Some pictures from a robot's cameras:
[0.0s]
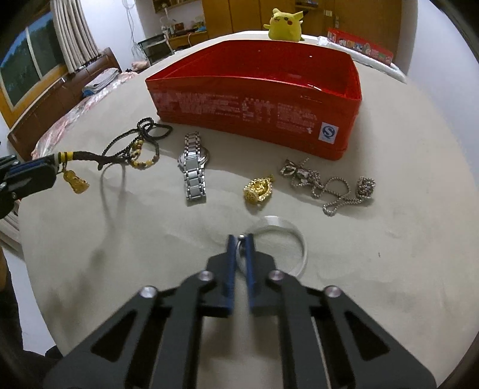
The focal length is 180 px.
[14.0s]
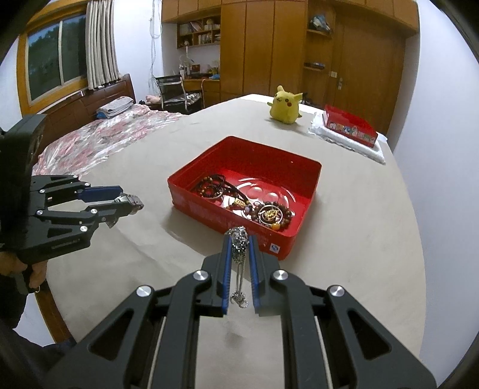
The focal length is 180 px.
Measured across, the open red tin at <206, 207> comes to 0.27 meters.
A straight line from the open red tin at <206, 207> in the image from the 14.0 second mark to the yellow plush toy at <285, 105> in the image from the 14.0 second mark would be 0.59 meters long.
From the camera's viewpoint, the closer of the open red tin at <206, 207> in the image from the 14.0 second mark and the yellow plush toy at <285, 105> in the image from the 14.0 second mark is the open red tin.
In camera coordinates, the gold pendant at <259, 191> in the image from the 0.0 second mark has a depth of 0.14 meters.
